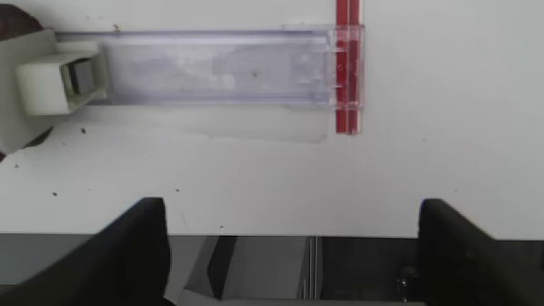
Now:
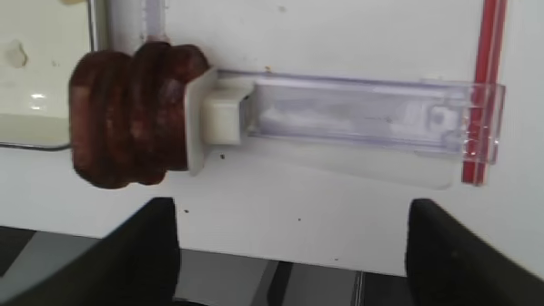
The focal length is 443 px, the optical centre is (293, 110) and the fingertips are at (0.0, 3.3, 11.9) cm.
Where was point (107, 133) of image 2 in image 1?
out of view
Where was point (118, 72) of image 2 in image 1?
out of view
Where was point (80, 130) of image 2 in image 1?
out of view
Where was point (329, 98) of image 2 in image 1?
[188, 55]
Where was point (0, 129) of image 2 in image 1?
out of view
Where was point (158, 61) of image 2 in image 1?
out of view
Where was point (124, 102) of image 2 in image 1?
out of view
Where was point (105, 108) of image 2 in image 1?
out of view
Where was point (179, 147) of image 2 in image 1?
out of view
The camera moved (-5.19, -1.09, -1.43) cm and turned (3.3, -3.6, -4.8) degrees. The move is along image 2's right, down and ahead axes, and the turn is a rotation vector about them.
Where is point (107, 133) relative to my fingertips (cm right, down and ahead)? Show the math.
Match in image 1: out of view, so can't triangulate
Estimated depth ~ 17.6 cm
Right of the camera = (x - centre x) * depth / focal length = (107 - 293) * 17.6 / 443 = -7.4 cm
Down from the camera = (y - centre y) * depth / focal length = (133 - 110) * 17.6 / 443 = 0.9 cm
Offset = (right, down, depth) - fingertips = (-7.4, 0.9, 17.6) - (0.0, 3.3, 11.9) = (-7.4, -2.4, 5.7) cm
Would closing now pinch that exact spot? no
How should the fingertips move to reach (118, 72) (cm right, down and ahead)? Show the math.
Match in image 1: out of view, so can't triangulate
Estimated depth ~ 17.8 cm
Right of the camera = (x - centre x) * depth / focal length = (118 - 293) * 17.8 / 443 = -7.0 cm
Down from the camera = (y - centre y) * depth / focal length = (72 - 110) * 17.8 / 443 = -1.5 cm
Offset = (right, down, depth) - fingertips = (-7.0, -1.5, 17.8) - (0.0, 3.3, 11.9) = (-7.0, -4.8, 5.9) cm
Would closing now pinch that exact spot? no
